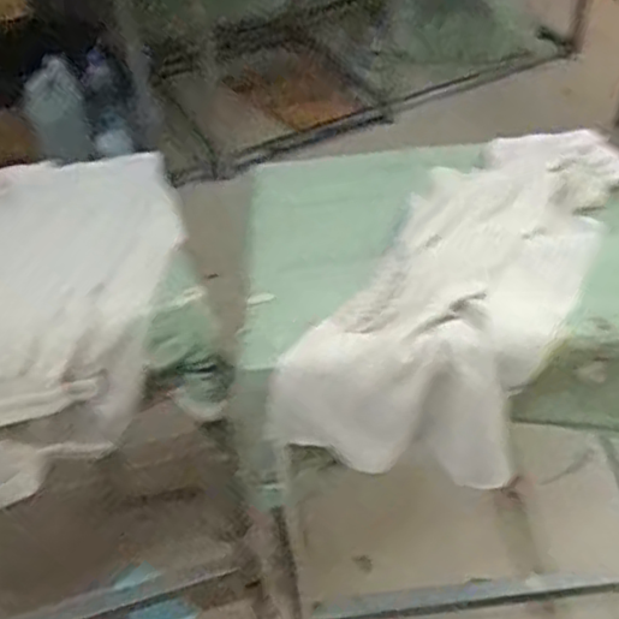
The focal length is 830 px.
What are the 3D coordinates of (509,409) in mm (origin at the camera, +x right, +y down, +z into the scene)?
(221, 110, 915)

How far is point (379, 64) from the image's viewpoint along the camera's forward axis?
2.409m

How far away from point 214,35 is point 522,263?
4.818ft

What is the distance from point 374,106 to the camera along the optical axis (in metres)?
2.452

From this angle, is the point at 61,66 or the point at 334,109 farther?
the point at 334,109

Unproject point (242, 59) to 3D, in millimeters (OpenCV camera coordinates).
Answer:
(-185, -686, 2298)

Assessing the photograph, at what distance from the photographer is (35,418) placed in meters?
0.872

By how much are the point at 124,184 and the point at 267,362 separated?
16.58 inches

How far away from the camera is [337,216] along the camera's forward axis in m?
1.139

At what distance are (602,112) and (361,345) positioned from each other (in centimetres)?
186.8

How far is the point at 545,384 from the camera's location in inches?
35.34

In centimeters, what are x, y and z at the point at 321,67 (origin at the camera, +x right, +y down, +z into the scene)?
(3.4, -68.6, 237.5)

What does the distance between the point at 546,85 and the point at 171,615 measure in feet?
5.981

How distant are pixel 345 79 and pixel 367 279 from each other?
4.996ft

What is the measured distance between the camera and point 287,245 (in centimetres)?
107.0

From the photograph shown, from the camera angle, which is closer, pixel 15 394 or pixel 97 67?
pixel 15 394

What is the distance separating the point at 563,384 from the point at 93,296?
0.526 meters

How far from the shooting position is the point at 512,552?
1.595 meters

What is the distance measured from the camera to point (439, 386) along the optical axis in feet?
2.822

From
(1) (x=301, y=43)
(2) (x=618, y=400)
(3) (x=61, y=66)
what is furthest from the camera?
(1) (x=301, y=43)

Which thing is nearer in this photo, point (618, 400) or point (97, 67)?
point (618, 400)

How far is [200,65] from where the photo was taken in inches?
88.21

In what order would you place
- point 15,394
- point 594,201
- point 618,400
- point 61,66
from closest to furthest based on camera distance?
point 15,394
point 618,400
point 594,201
point 61,66
